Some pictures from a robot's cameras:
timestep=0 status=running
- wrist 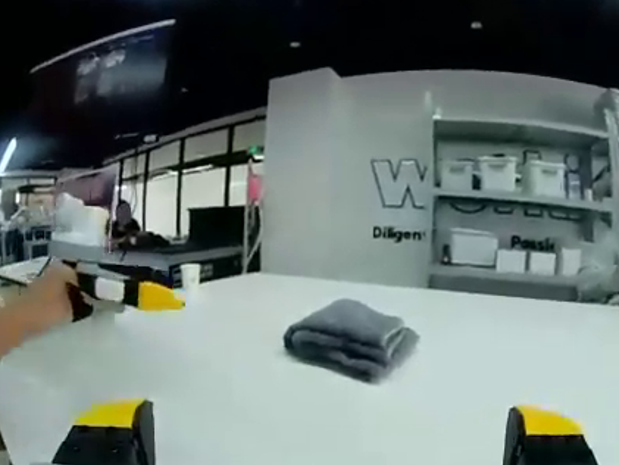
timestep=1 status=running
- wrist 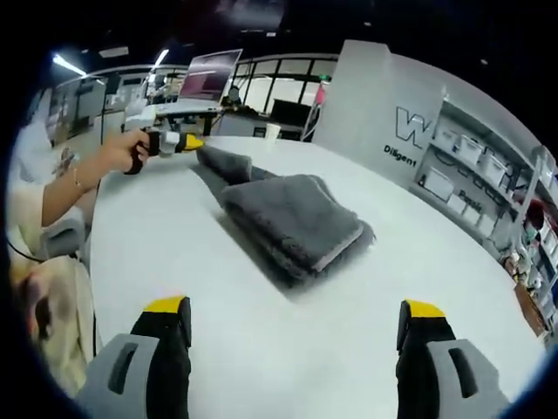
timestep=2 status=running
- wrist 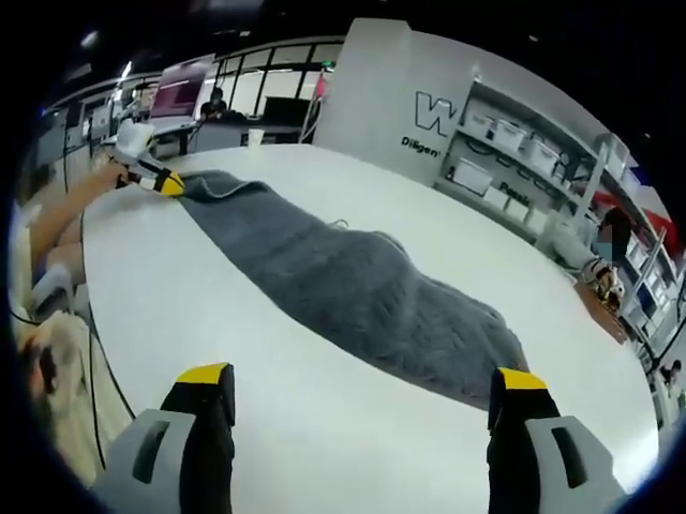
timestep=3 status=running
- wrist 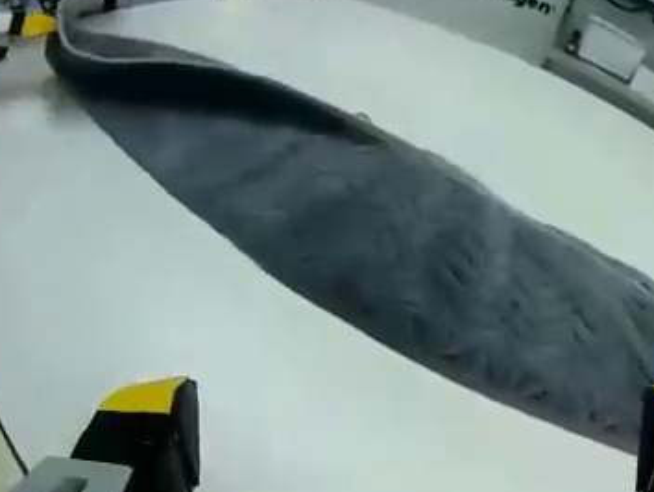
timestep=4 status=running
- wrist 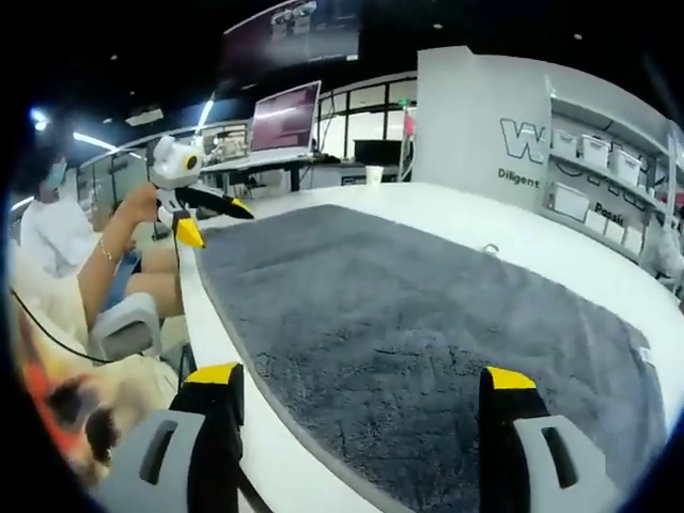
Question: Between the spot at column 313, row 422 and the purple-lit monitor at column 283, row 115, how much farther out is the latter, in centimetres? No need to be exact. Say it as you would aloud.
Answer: fifty-one centimetres

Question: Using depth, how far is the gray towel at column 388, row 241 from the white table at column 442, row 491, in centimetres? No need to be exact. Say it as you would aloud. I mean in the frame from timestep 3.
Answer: sixteen centimetres

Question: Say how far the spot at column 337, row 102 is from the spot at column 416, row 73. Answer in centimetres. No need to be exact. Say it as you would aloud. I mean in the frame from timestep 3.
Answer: twenty-two centimetres

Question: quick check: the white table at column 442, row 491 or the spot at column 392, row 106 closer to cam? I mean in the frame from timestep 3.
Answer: the white table at column 442, row 491

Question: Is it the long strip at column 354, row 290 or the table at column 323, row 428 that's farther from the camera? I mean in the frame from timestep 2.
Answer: the long strip

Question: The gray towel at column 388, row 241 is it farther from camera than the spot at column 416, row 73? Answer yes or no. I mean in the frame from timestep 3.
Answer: no

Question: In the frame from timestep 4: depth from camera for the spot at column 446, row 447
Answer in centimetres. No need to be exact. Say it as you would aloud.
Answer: eight centimetres

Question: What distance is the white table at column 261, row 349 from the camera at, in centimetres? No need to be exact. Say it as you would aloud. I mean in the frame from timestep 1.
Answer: twelve centimetres

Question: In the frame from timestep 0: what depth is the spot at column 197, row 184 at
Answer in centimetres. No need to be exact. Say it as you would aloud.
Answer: four hundred fifty-nine centimetres

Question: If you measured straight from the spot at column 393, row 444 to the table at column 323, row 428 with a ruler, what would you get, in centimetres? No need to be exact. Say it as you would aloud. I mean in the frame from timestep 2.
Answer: six centimetres

